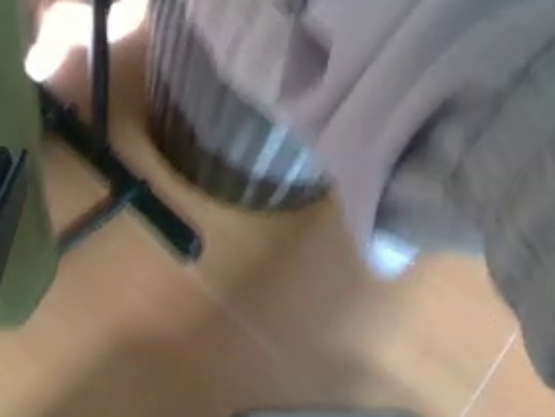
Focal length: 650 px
Of the point at <127, 121> and the point at <253, 376>, is the latter farther from the camera?
(A) Yes (B) No
(B) No
I need to know if the point at <305, 212> is closer than 0.4 m to the camera.
(A) No (B) Yes
(A) No
Out of the point at <210, 253> and the point at <196, 93>, which is closer in?
(A) the point at <196, 93> (B) the point at <210, 253>
(A) the point at <196, 93>
How far into the scene is the point at <123, 267>, counting from the camera?
(A) 0.83 m (B) 0.50 m
(A) 0.83 m
